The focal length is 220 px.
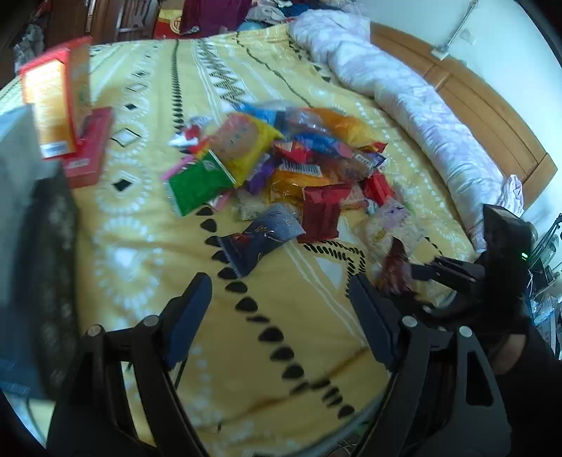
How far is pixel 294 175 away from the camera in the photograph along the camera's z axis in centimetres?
23.4

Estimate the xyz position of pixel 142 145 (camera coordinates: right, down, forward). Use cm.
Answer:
(-18.6, -10.8, 24.1)

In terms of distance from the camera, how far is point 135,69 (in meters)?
0.37

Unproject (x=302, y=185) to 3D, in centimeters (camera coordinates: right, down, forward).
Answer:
(2.7, -4.2, 23.3)

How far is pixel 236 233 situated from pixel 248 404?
0.16 metres

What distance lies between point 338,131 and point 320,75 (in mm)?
665

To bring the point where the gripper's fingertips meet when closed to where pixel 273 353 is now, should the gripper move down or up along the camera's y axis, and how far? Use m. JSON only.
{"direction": "down", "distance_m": 0.066}

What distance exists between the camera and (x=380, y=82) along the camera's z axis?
0.56 m

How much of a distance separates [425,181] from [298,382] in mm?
529

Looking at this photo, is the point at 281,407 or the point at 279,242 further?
the point at 279,242

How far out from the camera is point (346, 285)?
215 mm

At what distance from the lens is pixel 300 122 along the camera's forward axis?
0.24 m

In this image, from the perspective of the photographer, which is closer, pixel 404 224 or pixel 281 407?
pixel 281 407

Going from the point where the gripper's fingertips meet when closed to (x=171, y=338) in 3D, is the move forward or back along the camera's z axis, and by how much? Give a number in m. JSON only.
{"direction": "back", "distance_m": 0.065}

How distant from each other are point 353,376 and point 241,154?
0.830 ft

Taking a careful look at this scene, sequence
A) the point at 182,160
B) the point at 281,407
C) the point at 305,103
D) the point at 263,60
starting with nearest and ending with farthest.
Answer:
the point at 281,407 → the point at 182,160 → the point at 305,103 → the point at 263,60

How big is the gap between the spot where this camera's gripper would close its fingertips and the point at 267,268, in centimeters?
7.6

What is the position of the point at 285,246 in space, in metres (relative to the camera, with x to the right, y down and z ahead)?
(0.008, 0.024, 0.229)

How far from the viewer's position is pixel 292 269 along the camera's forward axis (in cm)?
21.2

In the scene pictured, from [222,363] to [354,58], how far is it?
946 millimetres

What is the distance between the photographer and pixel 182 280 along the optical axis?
0.17m

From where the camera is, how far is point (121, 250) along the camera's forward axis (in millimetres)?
157

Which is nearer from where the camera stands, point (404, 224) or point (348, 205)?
point (404, 224)

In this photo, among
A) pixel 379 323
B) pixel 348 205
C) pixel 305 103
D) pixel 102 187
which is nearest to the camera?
pixel 379 323

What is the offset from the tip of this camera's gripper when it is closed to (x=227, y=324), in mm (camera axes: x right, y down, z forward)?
(-40, 45, 23)

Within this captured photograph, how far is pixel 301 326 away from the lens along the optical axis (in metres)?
0.17

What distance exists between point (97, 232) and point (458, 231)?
2.041ft
